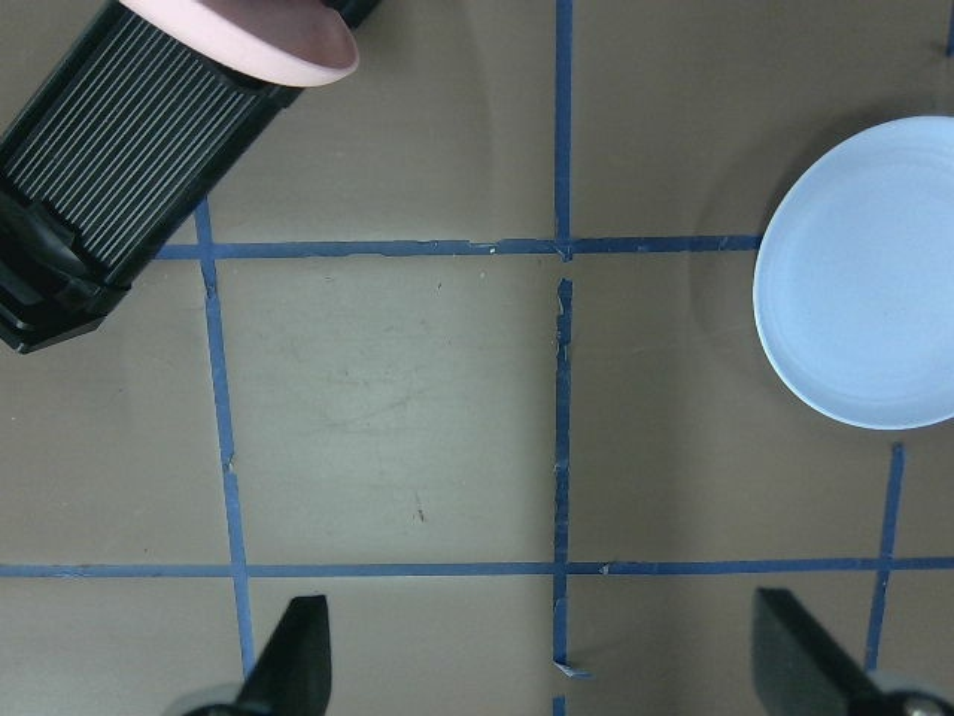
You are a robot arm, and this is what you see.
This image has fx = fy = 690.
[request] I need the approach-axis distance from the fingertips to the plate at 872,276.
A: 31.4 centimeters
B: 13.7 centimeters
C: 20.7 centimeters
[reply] A: 31.4 centimeters
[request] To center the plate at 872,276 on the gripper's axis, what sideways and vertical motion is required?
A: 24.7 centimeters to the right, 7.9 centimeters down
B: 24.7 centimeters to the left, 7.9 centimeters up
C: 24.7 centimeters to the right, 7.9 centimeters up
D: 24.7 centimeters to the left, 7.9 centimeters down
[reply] C: 24.7 centimeters to the right, 7.9 centimeters up
